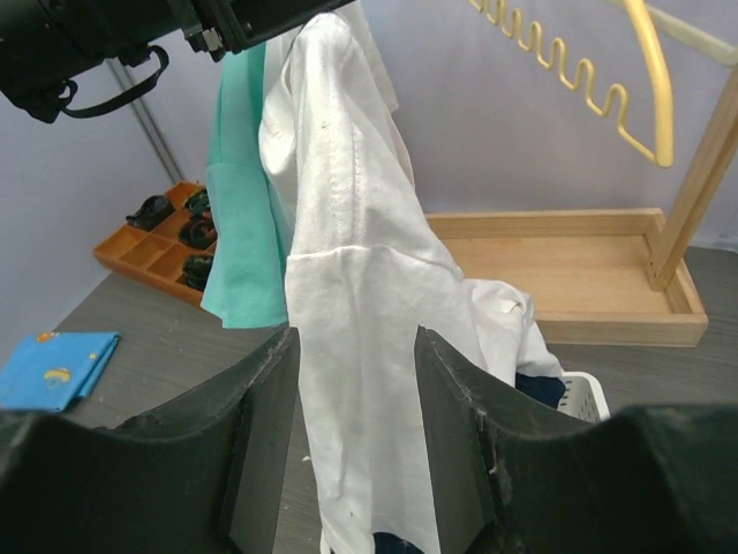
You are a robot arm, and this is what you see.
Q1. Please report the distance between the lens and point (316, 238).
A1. 0.164 m

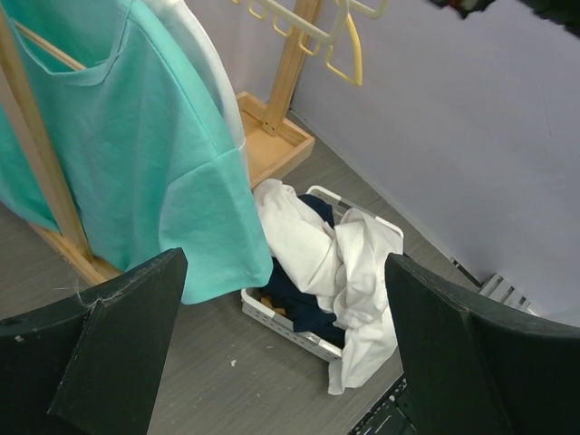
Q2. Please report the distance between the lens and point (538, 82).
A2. 0.596 m

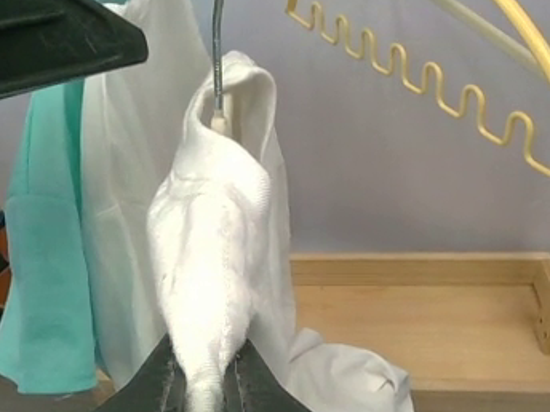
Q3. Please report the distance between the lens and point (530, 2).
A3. 0.714 m

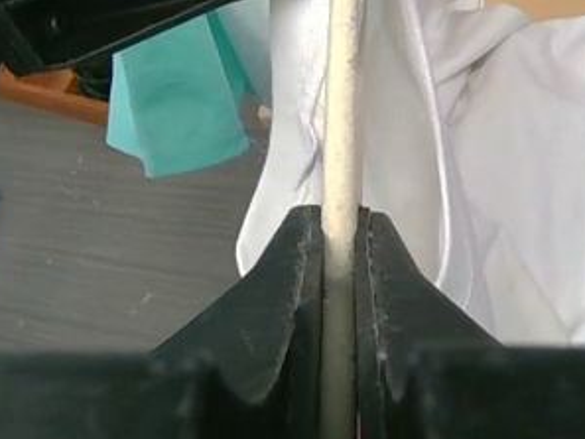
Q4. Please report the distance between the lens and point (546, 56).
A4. 0.459 m

